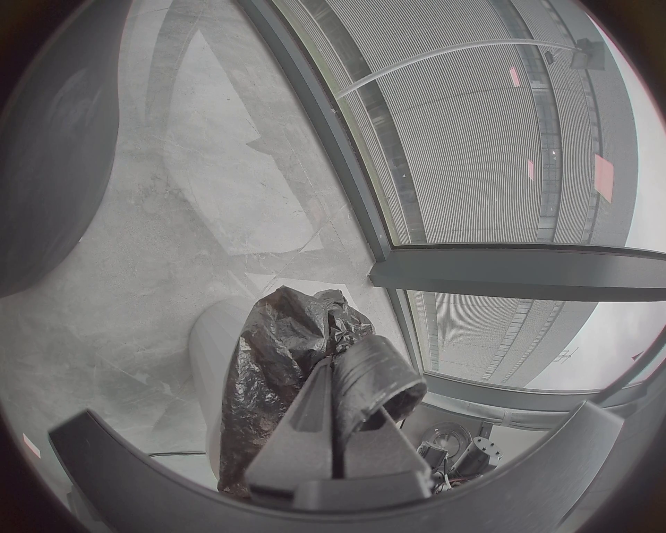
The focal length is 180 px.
How far into the scene is point 365,157, counting from the camera?
(A) 96 cm (B) 44 cm
=> B
Length of the straight line joining point 321,150 and point 308,162?
(A) 4 cm (B) 6 cm
=> B
Work out how far point 321,150 is from the camera's viewpoint.
(A) 43 cm (B) 62 cm
=> A
Can you tell how far point 252,245 is from the camera?
(A) 48 cm (B) 33 cm
=> B
Find the distance between point 308,162 and the camera.
(A) 41 cm (B) 21 cm
=> A
How much extra depth does point 478,264 have over point 175,290?
(A) 19 cm (B) 31 cm (C) 12 cm (D) 7 cm
=> A
Not the pixel distance, the real one: how far is point 365,157 from point 407,271?
(A) 21 cm (B) 61 cm (C) 36 cm (D) 104 cm
=> C
